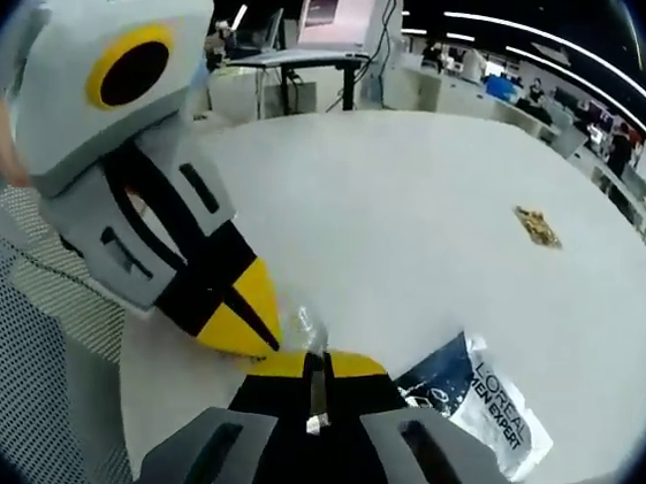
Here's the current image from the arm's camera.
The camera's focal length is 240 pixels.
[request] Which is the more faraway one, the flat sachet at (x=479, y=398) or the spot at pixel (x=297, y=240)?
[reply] The spot at pixel (x=297, y=240)
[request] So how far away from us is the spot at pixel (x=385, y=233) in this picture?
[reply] Approximately 7.8 in
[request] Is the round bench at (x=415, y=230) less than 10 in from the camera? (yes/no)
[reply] Yes
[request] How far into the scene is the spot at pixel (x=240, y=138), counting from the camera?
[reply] Approximately 14.3 in
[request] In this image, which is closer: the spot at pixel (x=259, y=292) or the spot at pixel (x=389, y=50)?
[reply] The spot at pixel (x=259, y=292)
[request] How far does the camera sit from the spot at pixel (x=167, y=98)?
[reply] Approximately 2.6 in
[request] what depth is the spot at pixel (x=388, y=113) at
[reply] Approximately 19.4 in
